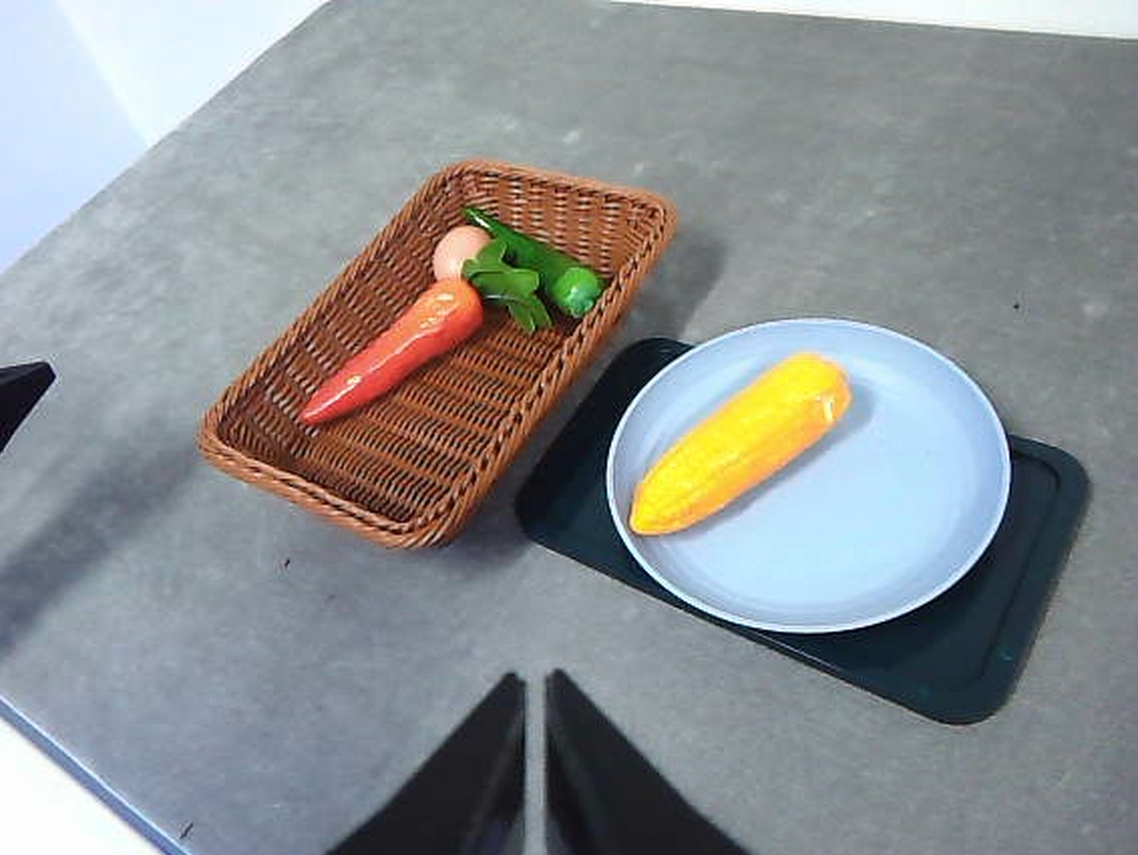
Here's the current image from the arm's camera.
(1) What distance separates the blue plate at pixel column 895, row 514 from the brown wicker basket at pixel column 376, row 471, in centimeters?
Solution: approximately 29.6 cm
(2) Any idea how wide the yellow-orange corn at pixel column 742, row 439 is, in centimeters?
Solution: approximately 4.4 cm
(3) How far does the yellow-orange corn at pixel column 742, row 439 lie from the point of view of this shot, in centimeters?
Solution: approximately 46.1 cm
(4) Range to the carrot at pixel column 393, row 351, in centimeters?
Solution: approximately 57.0 cm
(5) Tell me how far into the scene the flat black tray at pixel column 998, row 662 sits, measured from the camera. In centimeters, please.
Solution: approximately 40.5 cm
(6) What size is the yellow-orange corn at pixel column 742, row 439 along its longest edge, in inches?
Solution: approximately 5.3 in
